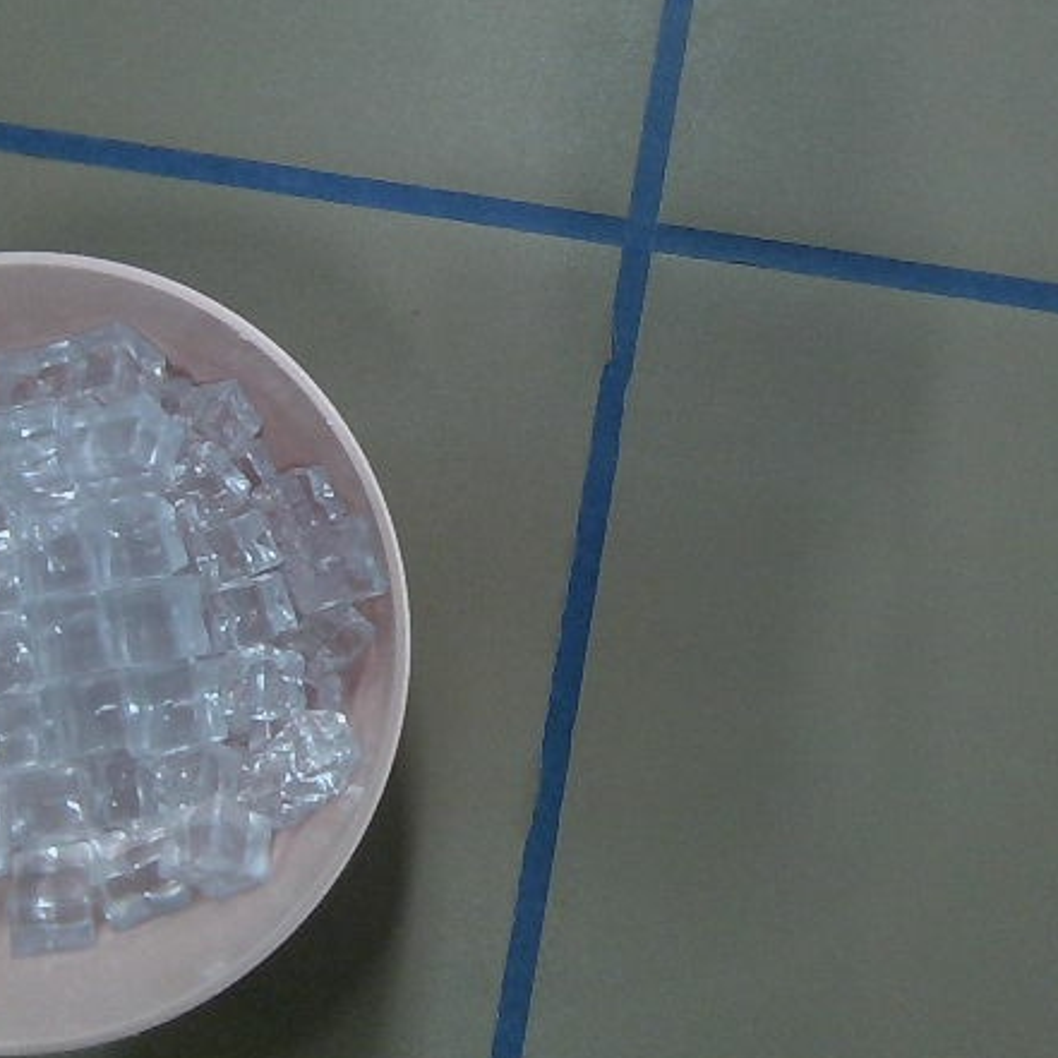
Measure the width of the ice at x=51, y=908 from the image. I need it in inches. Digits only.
0.9

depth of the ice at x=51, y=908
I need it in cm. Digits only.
31.7

